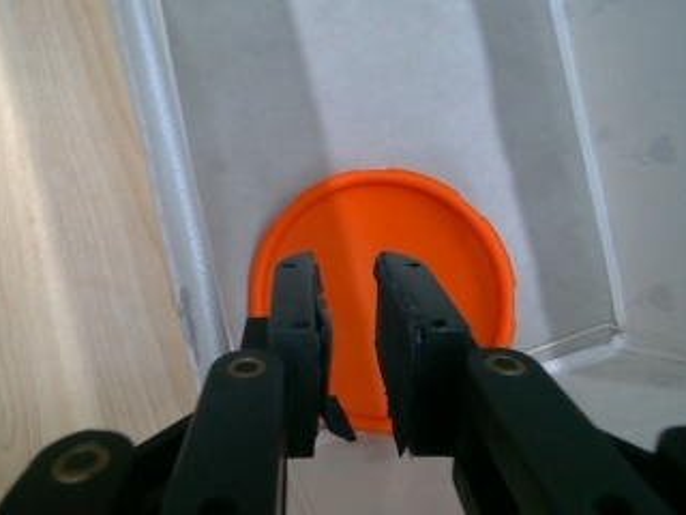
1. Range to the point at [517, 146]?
~329 mm
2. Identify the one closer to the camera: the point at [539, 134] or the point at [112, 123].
the point at [112, 123]
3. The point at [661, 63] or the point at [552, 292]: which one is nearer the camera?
the point at [661, 63]
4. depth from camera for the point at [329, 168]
~301 mm
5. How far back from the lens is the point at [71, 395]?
~265 mm
